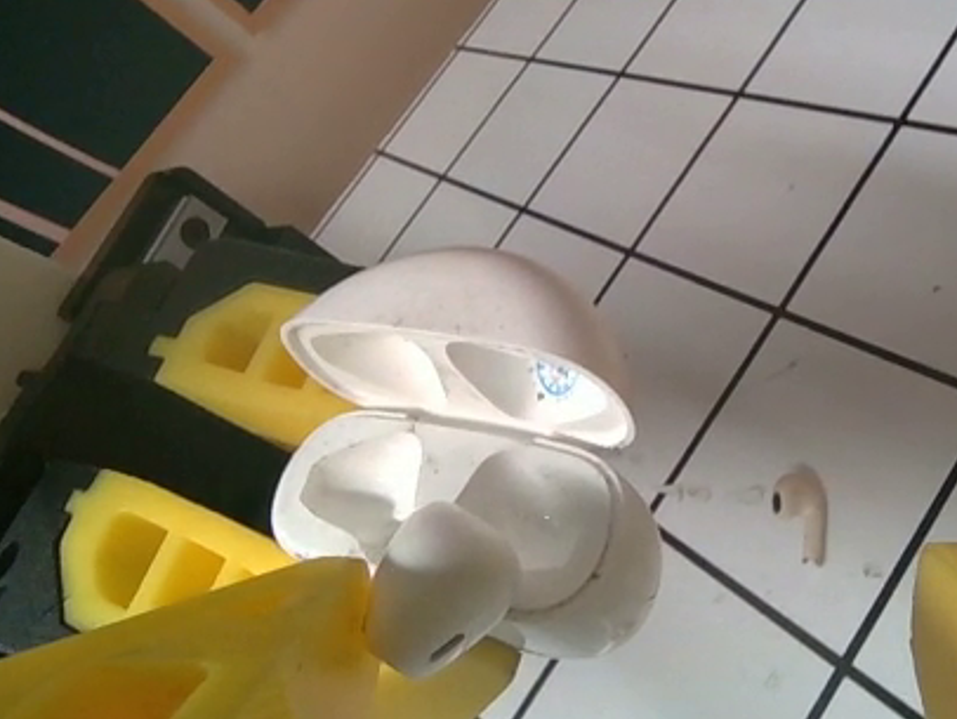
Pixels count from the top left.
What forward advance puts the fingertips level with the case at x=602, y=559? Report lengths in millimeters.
8
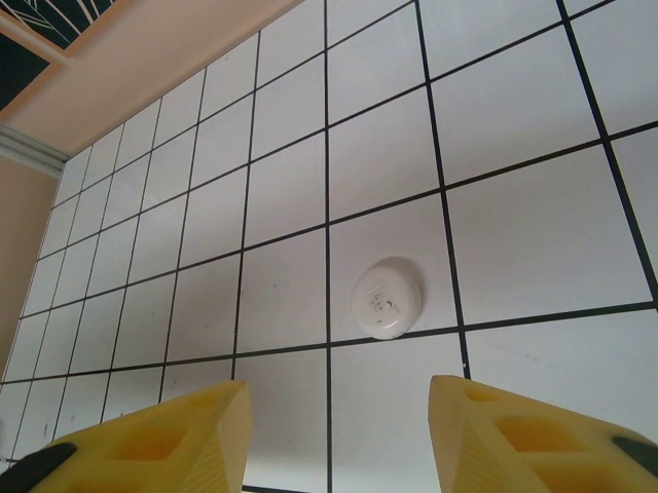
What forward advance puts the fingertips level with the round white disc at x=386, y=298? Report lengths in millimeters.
155
